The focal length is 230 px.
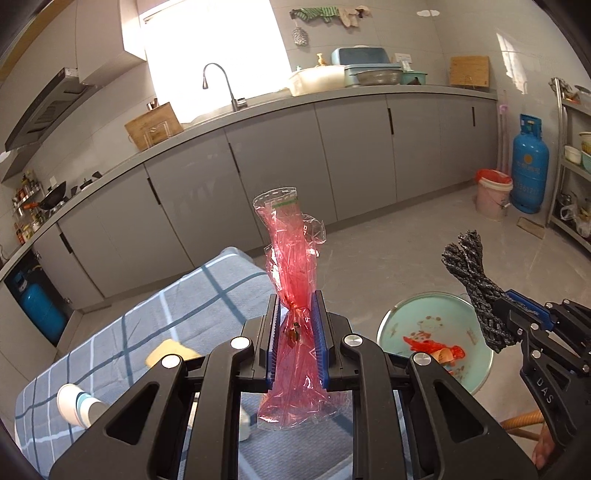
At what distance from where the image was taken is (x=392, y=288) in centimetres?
89.2

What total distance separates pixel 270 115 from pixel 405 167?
2.658 ft

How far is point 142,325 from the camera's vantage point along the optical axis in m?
0.324

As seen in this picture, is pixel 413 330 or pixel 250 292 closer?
pixel 250 292

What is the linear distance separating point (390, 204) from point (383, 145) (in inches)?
14.41

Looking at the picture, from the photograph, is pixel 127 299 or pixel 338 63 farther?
pixel 127 299

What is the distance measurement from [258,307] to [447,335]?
39.7cm

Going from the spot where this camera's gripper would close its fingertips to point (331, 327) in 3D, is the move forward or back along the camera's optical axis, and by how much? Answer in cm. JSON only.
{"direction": "back", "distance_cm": 4.3}

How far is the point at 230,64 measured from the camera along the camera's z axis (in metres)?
1.144

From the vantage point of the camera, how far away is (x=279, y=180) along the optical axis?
3.520ft

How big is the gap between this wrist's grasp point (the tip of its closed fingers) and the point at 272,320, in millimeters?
40

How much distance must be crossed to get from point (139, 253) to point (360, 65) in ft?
5.442

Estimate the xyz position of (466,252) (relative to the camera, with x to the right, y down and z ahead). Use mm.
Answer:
(156, 9, 162)

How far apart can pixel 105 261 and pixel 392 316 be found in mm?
1503

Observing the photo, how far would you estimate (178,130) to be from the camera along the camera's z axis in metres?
1.205

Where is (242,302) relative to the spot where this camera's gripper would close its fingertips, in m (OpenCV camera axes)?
(-0.076, 0.056, 0.202)

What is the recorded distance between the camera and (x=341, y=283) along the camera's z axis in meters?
0.994

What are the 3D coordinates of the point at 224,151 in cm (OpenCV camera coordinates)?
(-31.3, -41.3, 94.5)

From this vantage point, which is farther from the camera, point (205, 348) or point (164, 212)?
point (164, 212)

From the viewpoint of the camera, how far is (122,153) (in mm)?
1234

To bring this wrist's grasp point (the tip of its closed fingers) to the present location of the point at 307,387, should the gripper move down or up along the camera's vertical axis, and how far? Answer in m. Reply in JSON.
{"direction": "down", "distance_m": 0.040}

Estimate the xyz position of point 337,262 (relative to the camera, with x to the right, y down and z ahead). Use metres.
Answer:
(0.217, 0.098, 1.115)

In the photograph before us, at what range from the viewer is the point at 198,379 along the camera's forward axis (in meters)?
0.061

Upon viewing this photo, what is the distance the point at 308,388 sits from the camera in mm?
101

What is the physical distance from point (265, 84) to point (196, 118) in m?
0.517

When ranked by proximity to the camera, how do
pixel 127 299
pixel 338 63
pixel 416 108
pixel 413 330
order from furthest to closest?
pixel 127 299
pixel 338 63
pixel 416 108
pixel 413 330

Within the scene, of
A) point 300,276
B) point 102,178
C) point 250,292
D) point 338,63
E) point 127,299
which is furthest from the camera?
point 127,299
